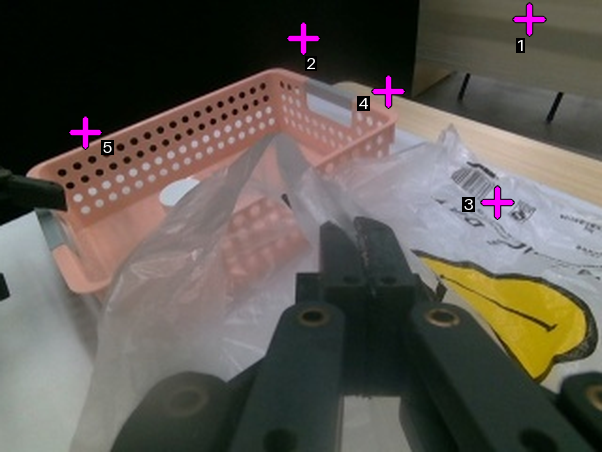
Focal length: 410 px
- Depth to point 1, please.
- Approx. 129.4 cm
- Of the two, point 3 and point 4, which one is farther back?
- Point 4
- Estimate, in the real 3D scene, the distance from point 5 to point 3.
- Approx. 76.9 cm
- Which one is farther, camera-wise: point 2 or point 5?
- Point 2
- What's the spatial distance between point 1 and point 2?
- Approx. 79.8 cm
